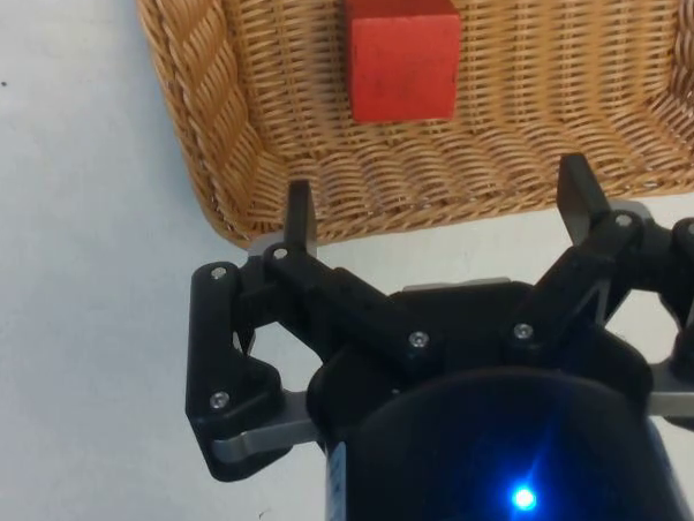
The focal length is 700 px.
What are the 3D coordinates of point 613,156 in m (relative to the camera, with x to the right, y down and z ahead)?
(0.148, -0.058, 0.391)

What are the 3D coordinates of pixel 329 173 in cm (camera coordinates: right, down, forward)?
(-1.0, -5.0, 40.4)

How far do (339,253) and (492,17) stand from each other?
174mm

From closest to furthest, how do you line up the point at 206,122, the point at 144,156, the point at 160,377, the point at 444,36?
the point at 444,36, the point at 206,122, the point at 144,156, the point at 160,377

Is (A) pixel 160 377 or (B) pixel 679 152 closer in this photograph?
(B) pixel 679 152

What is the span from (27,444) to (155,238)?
222 millimetres

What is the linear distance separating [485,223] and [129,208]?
228 millimetres

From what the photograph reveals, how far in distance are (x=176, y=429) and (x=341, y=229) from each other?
0.857ft

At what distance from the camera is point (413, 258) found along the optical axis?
0.475m

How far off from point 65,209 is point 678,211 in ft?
1.292

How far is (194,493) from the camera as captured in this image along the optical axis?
1.948 ft

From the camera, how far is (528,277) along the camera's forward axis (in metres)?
0.492

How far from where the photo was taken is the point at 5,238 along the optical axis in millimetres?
441

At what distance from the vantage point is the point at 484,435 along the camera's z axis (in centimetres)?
11.1

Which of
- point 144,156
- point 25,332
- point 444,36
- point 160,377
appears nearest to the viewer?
point 444,36

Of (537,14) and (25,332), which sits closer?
(537,14)

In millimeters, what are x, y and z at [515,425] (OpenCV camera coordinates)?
(27, 27, 112)

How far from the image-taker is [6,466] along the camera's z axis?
55.7cm

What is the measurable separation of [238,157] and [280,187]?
0.031 meters

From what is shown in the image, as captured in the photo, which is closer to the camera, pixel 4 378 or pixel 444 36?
pixel 444 36

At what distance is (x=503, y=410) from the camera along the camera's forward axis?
0.377ft

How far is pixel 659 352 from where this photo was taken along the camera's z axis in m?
0.546

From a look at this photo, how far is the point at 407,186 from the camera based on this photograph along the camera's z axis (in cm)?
39.1
